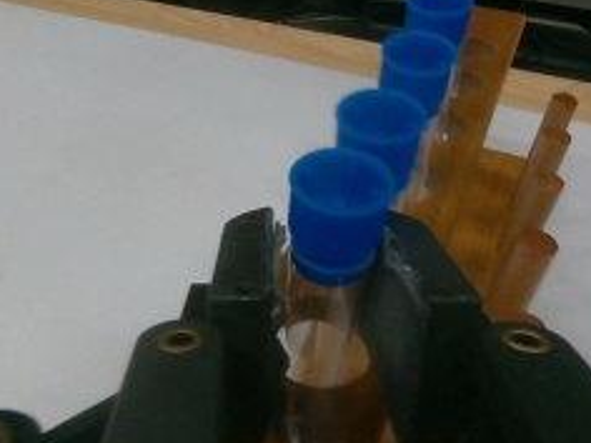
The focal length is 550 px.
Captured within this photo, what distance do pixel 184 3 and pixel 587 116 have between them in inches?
54.52

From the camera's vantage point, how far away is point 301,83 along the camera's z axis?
0.364 metres

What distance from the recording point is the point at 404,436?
0.272 feet

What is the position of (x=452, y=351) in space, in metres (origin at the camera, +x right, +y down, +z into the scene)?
(0.021, 0.018, 0.076)

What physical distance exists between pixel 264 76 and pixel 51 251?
193mm

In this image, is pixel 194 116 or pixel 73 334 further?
pixel 194 116

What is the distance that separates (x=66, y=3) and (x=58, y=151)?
0.953ft

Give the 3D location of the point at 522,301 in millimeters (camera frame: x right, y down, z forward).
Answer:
(64, 23, 158)

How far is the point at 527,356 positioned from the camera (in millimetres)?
67

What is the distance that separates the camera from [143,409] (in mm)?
56

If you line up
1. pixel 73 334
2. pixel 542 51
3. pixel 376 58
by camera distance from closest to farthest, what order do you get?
pixel 73 334, pixel 376 58, pixel 542 51

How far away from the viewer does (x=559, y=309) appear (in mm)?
226

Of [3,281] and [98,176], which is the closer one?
[3,281]

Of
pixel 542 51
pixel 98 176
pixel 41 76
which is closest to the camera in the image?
pixel 98 176

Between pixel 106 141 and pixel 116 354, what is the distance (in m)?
0.151

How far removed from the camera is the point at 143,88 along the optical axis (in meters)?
0.359

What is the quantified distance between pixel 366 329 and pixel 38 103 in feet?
1.053

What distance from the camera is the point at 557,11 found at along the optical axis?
6.212ft

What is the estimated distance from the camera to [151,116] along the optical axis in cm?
33.2

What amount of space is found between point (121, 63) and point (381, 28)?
5.588 feet

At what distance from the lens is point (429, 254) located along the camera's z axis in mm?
87

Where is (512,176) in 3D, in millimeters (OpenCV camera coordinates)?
(103, -22, 266)

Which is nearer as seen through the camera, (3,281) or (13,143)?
(3,281)
